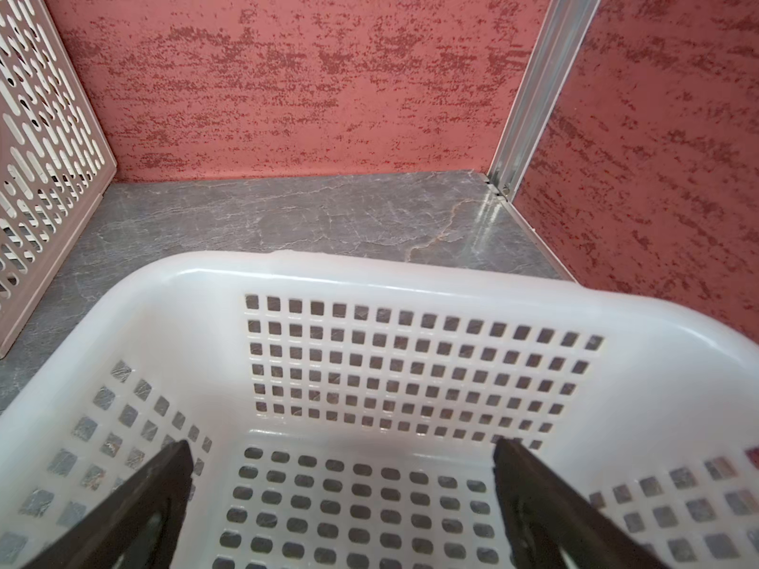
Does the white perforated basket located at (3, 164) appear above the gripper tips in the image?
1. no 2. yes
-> 2
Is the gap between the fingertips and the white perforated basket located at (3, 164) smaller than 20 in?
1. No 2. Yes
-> 2
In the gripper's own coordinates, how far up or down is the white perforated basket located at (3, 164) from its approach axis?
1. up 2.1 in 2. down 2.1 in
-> 1
